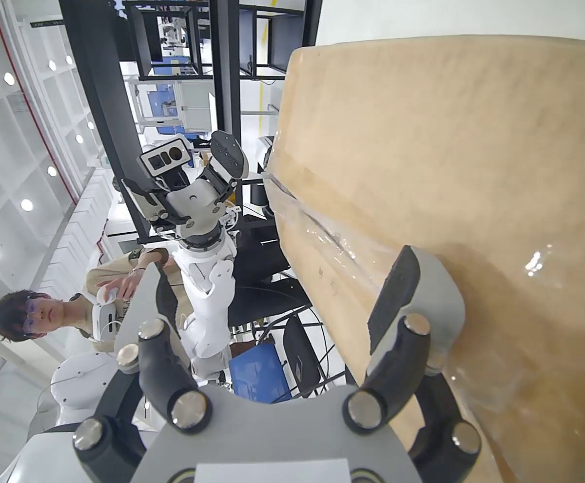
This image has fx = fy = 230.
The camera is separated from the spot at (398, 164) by 12.2 cm.
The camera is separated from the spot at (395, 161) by 12.4 cm.
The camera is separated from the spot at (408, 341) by 6.8 cm.
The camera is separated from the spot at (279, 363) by 141.4 cm.
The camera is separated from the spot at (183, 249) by 36.9 cm.
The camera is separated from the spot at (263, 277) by 111.7 cm.
